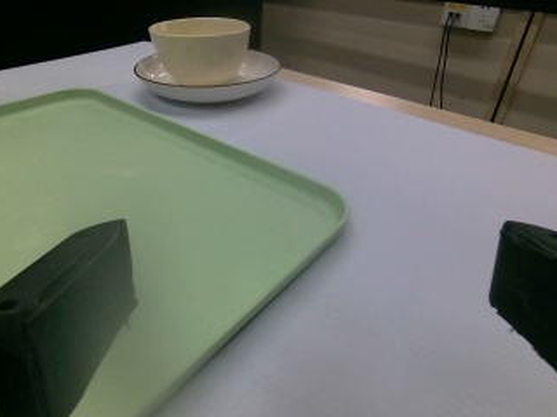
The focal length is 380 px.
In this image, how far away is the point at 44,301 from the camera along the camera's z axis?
2.37 inches

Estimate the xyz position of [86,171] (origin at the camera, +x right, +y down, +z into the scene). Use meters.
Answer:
(-0.156, -0.030, 0.305)

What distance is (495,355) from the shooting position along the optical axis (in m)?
0.18

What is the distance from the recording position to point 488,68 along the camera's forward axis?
1.34 meters

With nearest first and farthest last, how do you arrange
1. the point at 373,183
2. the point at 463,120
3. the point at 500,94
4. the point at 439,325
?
the point at 439,325
the point at 373,183
the point at 463,120
the point at 500,94

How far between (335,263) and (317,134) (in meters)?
0.18

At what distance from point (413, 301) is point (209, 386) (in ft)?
0.38

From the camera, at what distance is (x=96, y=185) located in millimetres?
290

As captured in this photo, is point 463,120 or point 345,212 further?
point 463,120

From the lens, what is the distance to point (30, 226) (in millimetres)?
249

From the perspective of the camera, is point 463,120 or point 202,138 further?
point 463,120

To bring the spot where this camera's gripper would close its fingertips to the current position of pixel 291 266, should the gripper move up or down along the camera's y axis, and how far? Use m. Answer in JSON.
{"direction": "down", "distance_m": 0.026}

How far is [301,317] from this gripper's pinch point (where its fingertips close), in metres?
0.10

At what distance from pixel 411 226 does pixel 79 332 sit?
9.18 inches

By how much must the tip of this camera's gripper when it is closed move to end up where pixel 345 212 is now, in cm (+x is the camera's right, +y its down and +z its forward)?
(3.6, -0.4, 13.8)

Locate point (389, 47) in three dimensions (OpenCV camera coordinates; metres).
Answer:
(0.437, -0.637, 1.493)

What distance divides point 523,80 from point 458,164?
4.124ft

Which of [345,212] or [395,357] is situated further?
[345,212]

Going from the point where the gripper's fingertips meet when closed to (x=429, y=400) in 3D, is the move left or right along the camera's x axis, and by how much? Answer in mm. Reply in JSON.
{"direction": "right", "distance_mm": 58}

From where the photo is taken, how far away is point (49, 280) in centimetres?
6.4

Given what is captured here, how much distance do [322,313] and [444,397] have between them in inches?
2.64

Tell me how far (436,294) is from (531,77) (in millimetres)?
1416

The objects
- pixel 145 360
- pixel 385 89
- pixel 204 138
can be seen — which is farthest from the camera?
pixel 385 89

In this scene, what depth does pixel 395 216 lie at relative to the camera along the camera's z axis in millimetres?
272

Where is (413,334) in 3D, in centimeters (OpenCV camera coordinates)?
(6.9, 6.4, 19.3)

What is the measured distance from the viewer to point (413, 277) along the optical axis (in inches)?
8.85

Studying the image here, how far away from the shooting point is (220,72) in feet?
1.45
